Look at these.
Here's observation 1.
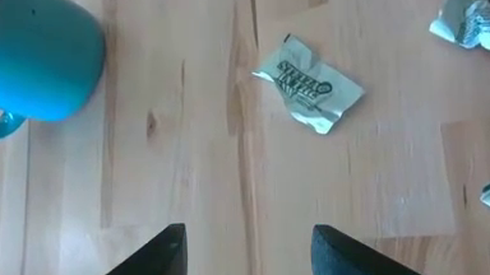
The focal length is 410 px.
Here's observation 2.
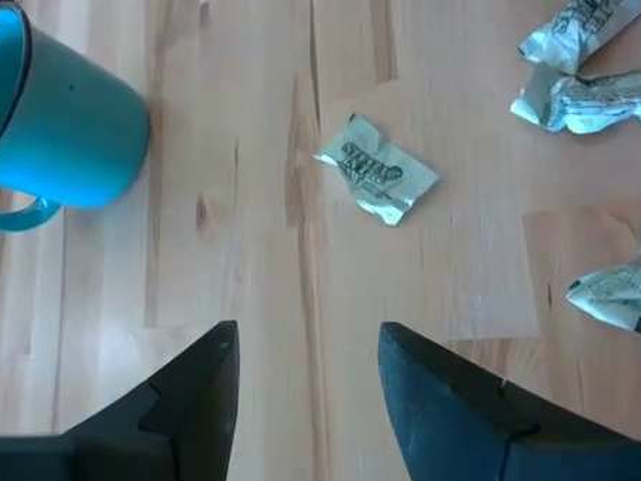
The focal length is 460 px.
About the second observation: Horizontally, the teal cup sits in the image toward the left.
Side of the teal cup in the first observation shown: left.
